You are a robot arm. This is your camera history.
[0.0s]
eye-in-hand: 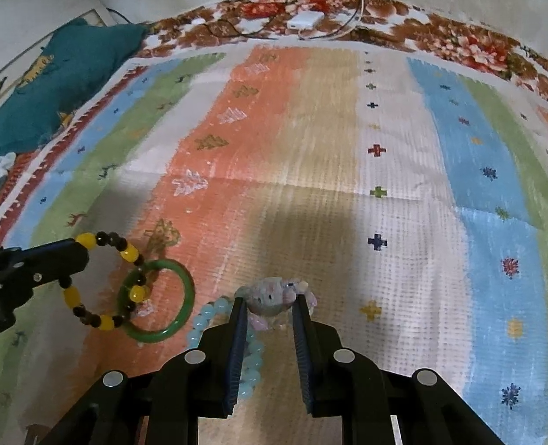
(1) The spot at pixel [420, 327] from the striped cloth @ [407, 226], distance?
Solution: Best guess: 3.5 inches.
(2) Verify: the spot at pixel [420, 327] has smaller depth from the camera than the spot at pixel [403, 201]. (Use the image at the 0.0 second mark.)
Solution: yes
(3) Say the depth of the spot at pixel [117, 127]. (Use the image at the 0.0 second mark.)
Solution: I'd estimate 15.4 inches.
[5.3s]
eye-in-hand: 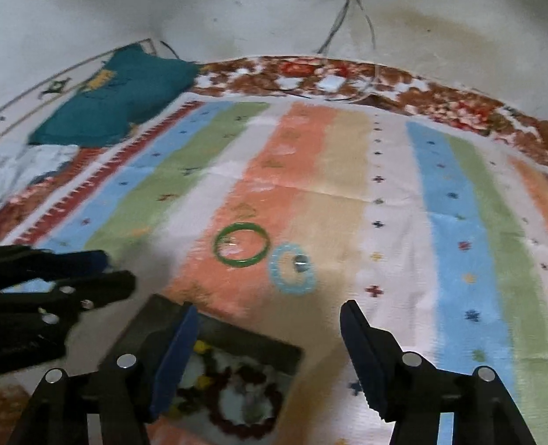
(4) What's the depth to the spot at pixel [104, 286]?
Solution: Its depth is about 4.9 inches.
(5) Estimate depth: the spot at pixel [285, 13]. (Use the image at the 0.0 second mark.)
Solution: 24.7 inches.
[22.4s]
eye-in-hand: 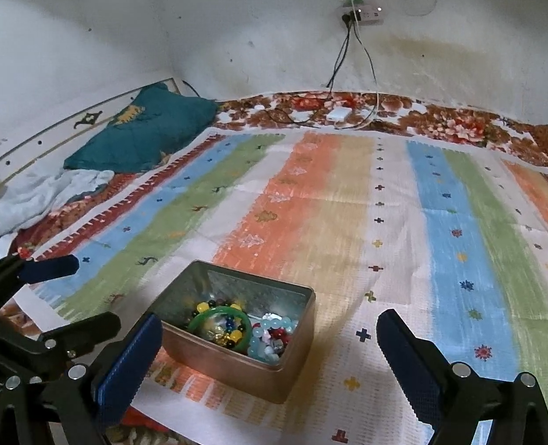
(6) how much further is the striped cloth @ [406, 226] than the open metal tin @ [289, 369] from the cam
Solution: Around 8.3 inches, I think.
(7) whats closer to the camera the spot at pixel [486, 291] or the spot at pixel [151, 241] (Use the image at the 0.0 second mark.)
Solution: the spot at pixel [486, 291]
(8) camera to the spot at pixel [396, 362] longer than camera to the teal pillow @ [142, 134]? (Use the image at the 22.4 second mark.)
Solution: no
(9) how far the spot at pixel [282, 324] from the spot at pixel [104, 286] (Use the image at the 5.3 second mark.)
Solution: Best guess: 7.4 inches.
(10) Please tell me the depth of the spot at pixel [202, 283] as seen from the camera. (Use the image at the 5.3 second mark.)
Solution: It's roughly 12.0 inches from the lens.
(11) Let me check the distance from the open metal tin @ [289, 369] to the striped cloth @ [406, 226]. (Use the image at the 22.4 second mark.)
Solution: approx 12.4 inches
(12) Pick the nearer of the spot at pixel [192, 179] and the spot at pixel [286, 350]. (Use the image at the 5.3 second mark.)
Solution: That's the spot at pixel [286, 350].
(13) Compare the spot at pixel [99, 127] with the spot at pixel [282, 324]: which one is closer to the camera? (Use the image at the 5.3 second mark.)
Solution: The spot at pixel [282, 324], by the look of it.
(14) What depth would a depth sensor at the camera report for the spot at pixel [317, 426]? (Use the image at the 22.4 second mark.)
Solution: Depth: 7.0 inches.
